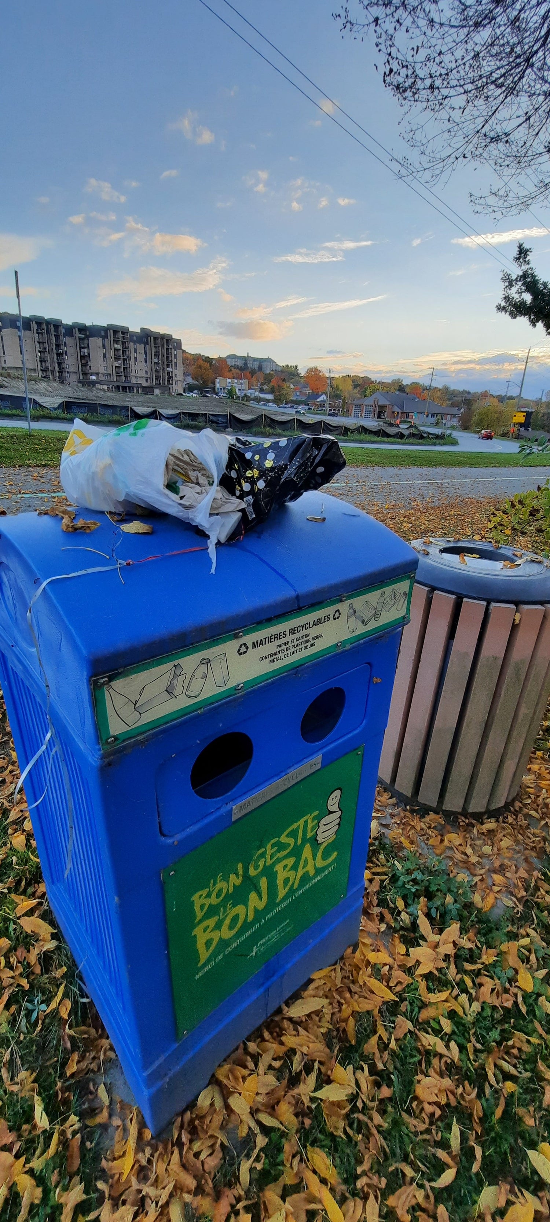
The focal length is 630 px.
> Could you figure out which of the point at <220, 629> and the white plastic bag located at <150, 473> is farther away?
That would be the white plastic bag located at <150, 473>.
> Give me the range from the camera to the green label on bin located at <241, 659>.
I'd estimate 1050 mm.
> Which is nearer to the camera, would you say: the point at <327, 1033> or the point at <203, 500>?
The point at <203, 500>, I think.
